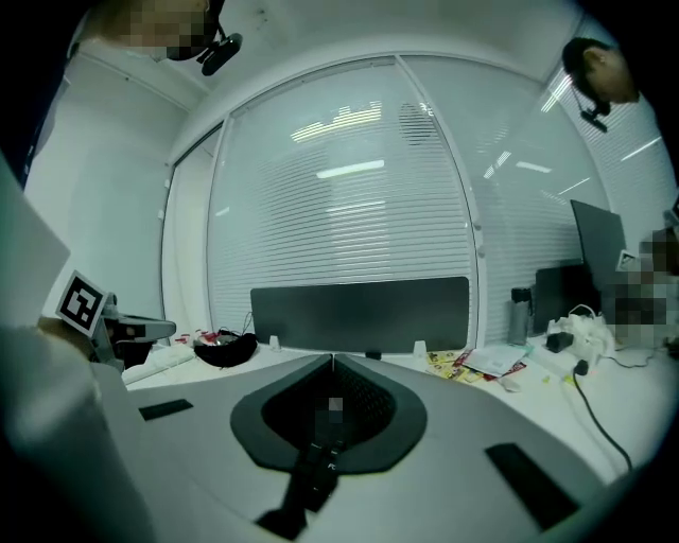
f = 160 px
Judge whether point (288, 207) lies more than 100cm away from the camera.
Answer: Nope
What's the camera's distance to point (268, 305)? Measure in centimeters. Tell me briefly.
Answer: From where the picture was taken, point (268, 305) is about 58.8cm away.
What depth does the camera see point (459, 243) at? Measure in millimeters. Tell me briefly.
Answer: From the viewpoint of this photo, point (459, 243) is 441mm away.
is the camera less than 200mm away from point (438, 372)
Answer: Nope
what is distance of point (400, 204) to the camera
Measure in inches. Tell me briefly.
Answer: The distance between the lens and point (400, 204) is 19.4in.
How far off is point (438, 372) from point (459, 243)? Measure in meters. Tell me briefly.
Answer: A string stretched from point (459, 243) to point (438, 372) would measure 0.396m.
